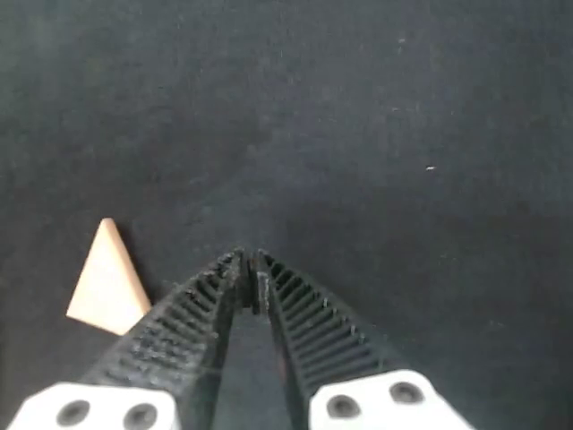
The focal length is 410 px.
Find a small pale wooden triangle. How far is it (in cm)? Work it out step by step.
Pixel: (108, 282)
Opposite edges: (83, 265), (143, 288)
Size in pixels = √((143 − 83)² + (288 − 265)²) = 64 px
Actual size ≈ 2.3 cm
Distance from the camera = focal length × actual size / size in pixels = 410 × 2.3 / 64 = 14.7 cm
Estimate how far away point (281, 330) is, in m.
0.098
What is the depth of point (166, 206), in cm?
14.9
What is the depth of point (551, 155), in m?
0.146
